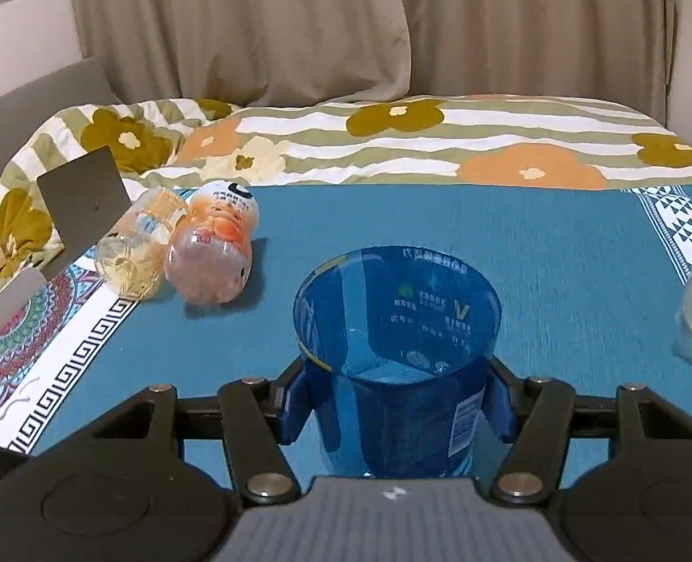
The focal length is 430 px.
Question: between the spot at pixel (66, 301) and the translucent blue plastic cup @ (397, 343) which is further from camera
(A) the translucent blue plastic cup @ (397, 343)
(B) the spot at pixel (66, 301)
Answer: B

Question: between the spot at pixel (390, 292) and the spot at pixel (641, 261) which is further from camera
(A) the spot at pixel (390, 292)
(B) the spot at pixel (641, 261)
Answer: B

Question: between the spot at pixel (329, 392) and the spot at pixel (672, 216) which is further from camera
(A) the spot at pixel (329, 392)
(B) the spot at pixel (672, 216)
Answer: B

